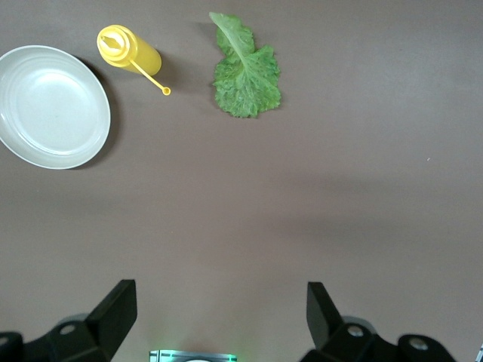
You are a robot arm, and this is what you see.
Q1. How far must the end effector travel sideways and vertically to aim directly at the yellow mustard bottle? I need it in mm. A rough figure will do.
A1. Left by 129 mm / up by 195 mm

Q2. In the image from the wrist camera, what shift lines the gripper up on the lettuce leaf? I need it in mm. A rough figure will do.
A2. Right by 20 mm / up by 197 mm

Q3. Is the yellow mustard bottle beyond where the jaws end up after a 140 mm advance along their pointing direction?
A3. Yep

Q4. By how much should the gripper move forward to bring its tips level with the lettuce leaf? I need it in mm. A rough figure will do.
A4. 337 mm

